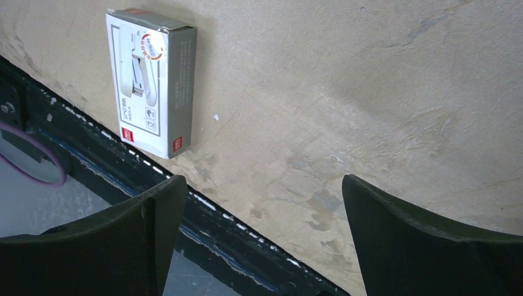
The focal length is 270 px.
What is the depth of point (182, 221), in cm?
32.5
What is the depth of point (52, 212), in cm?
43.4
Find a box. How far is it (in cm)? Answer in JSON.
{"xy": [152, 80], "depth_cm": 19.7}
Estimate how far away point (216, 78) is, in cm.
21.7
